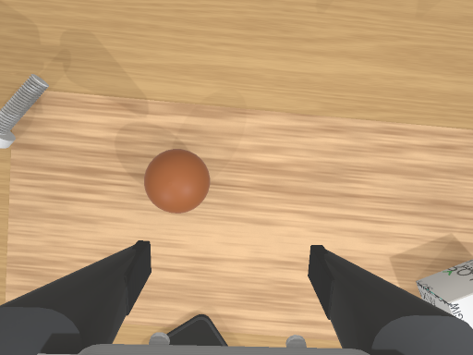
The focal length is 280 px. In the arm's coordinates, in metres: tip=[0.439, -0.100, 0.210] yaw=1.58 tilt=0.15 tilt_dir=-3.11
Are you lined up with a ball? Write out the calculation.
Ball: at (176, 180)
Going straight down, the gripper lands at: (232, 209)
Offset right in the image ≈ -0.044 m
Offset up in the image ≈ 0.031 m
Image right, in the arm's axes = (cos(yaw), sin(yaw)) = (cos(1.58), sin(1.58)) = (-0.009, 1.000)
Image up, in the arm's axes = (-sin(yaw), cos(yaw)) = (-1.000, -0.009)
Move = offset right × image right + offset up × image up = -0.044 × (-0.009, 1.000) + 0.031 × (-1.000, -0.009) = (-0.031, -0.044) m
New position = tip + move = (0.439, -0.100) + (-0.031, -0.044) = (0.408, -0.144) m
Length of the move = √((-0.031)² + (-0.044)²) = 0.054 m
Lined up (within 0.02 m)? 0.054 ≥ 0.02, so no
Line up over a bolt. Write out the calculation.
Bolt: at (19, 107)
Going straight down, the gripper lands at: (232, 209)
Offset right in the image ≈ -0.192 m
Offset up in the image ≈ 0.091 m
Image right, in the arm's axes = (cos(yaw), sin(yaw)) = (cos(1.58), sin(1.58)) = (-0.009, 1.000)
Image up, in the arm's axes = (-sin(yaw), cos(yaw)) = (-1.000, -0.009)
Move = offset right × image right + offset up × image up = -0.192 × (-0.009, 1.000) + 0.091 × (-1.000, -0.009) = (-0.089, -0.193) m
New position = tip + move = (0.439, -0.100) + (-0.089, -0.193) = (0.350, -0.293) m
Length of the move = √((-0.089)² + (-0.193)²) = 0.213 m
Lined up to begin with (within 0.02 m)? 0.213 ≥ 0.02, so no
